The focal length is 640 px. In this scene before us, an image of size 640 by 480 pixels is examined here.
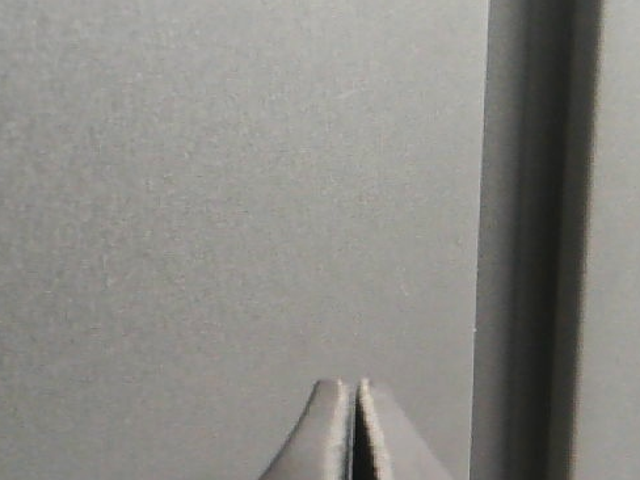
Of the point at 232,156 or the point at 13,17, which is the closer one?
the point at 13,17

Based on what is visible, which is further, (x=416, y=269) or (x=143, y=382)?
(x=416, y=269)

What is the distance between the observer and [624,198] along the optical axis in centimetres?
25.6

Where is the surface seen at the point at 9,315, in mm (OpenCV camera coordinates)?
(-74, 18, 159)

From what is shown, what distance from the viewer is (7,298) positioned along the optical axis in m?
0.158

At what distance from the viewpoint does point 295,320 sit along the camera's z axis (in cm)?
20.8

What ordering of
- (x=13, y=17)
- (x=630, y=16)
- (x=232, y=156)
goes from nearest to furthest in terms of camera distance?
(x=13, y=17) → (x=232, y=156) → (x=630, y=16)

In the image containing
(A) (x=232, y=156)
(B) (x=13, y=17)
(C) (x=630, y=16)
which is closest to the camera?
(B) (x=13, y=17)

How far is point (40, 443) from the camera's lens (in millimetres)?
169

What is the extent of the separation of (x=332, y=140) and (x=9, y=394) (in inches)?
4.51

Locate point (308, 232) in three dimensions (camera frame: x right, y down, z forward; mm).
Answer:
(-4, -2, 207)

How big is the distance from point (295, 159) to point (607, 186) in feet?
0.427

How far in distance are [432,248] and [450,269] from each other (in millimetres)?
14

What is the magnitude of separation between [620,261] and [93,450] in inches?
8.21

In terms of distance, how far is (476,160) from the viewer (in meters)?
0.242

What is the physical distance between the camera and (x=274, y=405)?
20.9 cm

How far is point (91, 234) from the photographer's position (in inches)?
6.65

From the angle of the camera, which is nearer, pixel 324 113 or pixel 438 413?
pixel 324 113

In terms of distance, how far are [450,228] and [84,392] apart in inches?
5.33

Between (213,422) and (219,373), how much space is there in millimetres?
15

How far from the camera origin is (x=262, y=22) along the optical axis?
0.619ft

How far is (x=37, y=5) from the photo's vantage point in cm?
15.5

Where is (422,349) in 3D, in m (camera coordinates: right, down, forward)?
(0.039, 0.041, 0.240)
